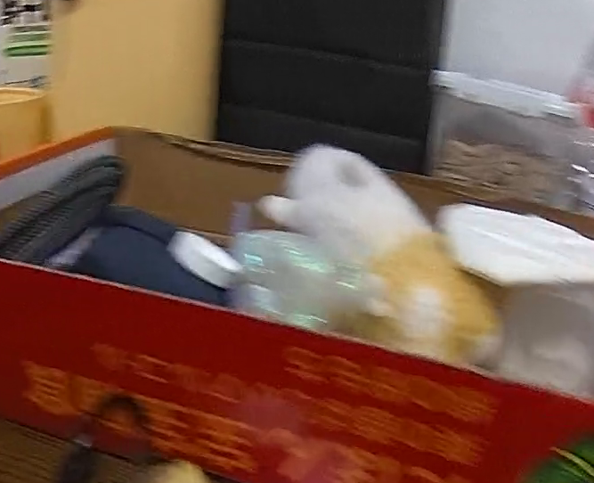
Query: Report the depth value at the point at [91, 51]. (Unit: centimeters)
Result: about 48.0 centimeters
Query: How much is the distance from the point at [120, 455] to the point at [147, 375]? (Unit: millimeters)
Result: about 40 millimeters
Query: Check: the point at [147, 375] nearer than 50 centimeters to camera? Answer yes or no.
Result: yes
